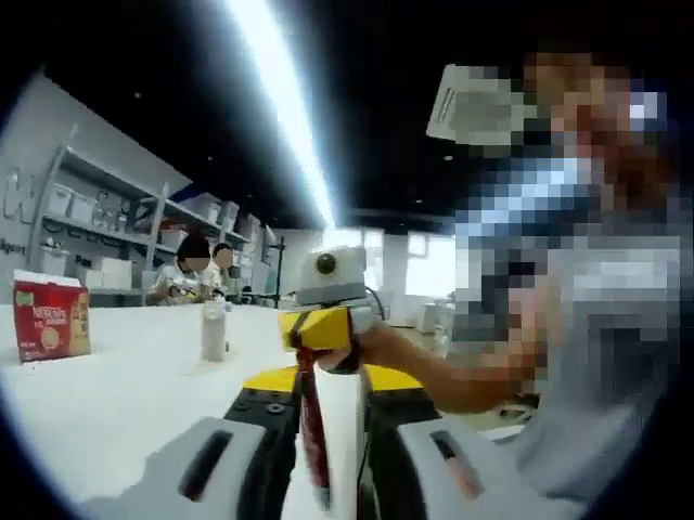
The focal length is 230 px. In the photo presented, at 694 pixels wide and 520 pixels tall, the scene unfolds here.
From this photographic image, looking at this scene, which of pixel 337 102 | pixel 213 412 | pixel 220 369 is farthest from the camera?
pixel 337 102

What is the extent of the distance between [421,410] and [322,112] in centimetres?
258.9

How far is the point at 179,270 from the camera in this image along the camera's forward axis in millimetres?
1452

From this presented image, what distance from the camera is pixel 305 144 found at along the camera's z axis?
2397mm

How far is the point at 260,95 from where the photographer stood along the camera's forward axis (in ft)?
5.66

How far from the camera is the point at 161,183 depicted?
2489mm

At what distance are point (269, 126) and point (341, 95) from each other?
94.8 cm

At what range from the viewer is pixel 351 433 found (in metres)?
0.30

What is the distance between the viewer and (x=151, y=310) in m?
0.97

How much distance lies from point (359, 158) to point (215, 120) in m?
1.97

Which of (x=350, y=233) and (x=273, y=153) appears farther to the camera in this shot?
(x=350, y=233)

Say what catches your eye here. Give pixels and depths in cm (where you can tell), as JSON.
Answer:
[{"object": "small pale upright container", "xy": [214, 330], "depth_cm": 54.6}, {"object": "white table", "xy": [119, 401]}, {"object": "coffee pouch", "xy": [315, 432]}]

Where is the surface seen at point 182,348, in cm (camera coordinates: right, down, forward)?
(-49.6, 27.0, 56.8)

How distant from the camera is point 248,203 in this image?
456.4 cm

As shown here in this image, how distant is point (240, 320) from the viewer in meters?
1.25

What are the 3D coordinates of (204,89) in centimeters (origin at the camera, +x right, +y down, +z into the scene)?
(-131.1, -169.8, 144.5)

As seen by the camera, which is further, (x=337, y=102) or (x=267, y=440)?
(x=337, y=102)

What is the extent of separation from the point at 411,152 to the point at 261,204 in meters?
3.29
